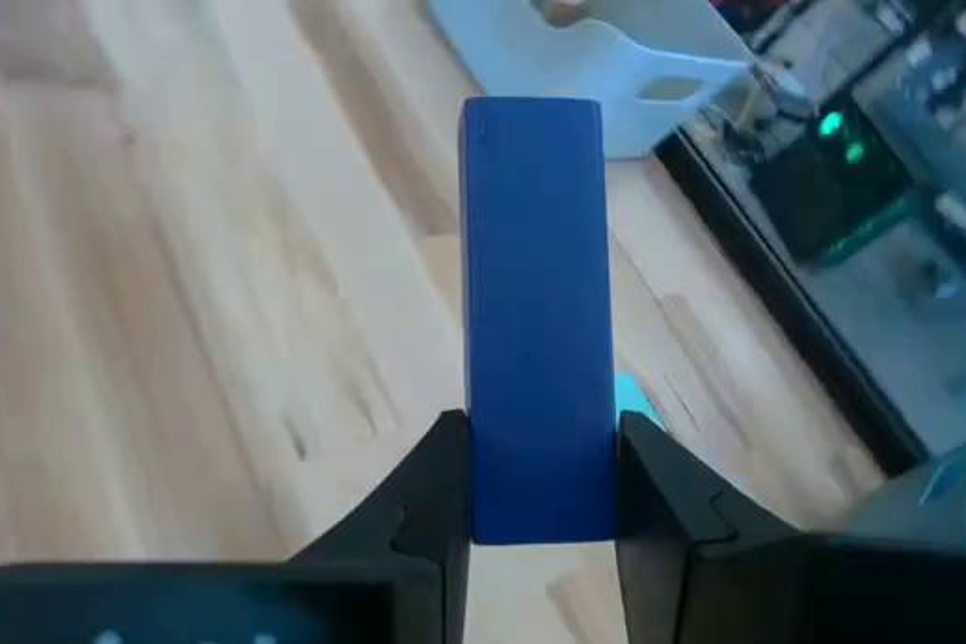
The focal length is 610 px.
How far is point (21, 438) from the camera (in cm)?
15.5
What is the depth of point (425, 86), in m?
0.328
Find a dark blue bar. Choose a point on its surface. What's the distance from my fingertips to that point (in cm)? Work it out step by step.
Where the fingertips would meet: at (523, 442), depth ≈ 10.9 cm
Dark blue bar: at (533, 159), depth ≈ 10.1 cm
Ahead = object depth − fingertip depth = 10.1 − 10.9 = -0.8 cm
Right of the fingertips ≈ 0.1 cm
Down from the fingertips ≈ -4.9 cm
Total distance = √(ahead² + right² + down²) = √((-0.8)² + 0.1² + (-4.9)²) = 5.0 cm
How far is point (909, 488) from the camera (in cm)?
27.1
